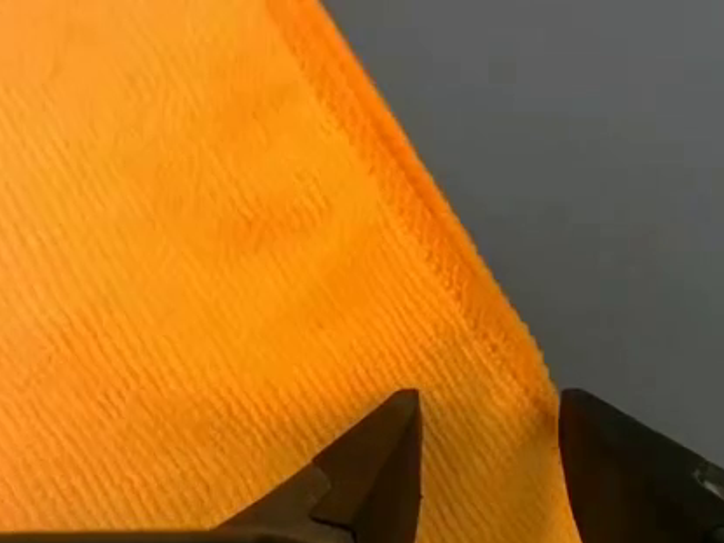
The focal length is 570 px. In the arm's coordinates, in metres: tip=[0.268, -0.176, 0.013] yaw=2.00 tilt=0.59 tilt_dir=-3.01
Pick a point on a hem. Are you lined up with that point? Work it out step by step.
Hem: at (477, 301)
Going straight down, the gripper lands at: (481, 419)
Gap right in the image ≈ -0.001 m
Gap up in the image ≈ 0.025 m
Image right, in the arm's axes = (cos(yaw), sin(yaw)) = (cos(2.00), sin(2.00)) = (-0.416, 0.909)
Image up, in the arm's axes = (-sin(yaw), cos(yaw)) = (-0.909, -0.416)
Move = gap right × image right + gap up × image up = -0.001 × (-0.416, 0.909) + 0.025 × (-0.909, -0.416) = (-0.022, -0.011) m
Target = tip + move = (0.268, -0.176) + (-0.022, -0.011) = (0.246, -0.187) m
Distance to move = √((-0.022)² + (-0.011)²) = 0.025 m
Lined up (within 0.02 m)? 0.025 ≥ 0.02, so no
